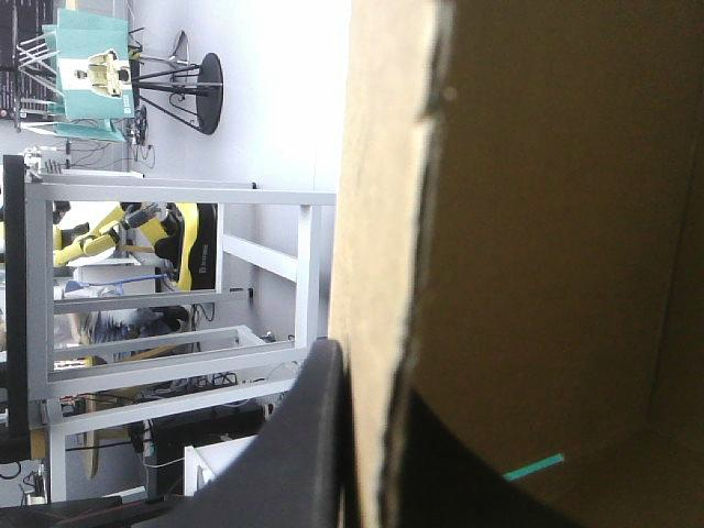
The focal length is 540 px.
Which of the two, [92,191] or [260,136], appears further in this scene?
[260,136]

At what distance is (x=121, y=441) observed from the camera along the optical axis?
193.7 cm

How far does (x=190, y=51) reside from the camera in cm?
337.0

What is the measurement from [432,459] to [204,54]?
3402mm

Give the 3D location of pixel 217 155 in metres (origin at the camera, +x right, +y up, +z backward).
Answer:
(-0.729, 0.449, -3.035)

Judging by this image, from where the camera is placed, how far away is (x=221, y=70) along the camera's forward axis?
117.66 inches

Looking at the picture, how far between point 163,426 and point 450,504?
6.732 feet

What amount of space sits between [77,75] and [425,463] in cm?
319.4

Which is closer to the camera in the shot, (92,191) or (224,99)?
(92,191)

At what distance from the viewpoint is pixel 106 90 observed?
9.499 feet

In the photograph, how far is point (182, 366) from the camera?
71.59 inches

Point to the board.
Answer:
(528, 220)

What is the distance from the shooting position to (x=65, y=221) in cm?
326.7

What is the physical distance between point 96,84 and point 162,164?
1.063 meters

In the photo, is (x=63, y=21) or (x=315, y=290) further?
(x=63, y=21)

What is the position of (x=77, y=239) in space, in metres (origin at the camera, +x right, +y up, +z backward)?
(-1.594, -0.019, -3.231)

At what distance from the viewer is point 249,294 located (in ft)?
8.954

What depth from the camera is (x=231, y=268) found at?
292.8cm
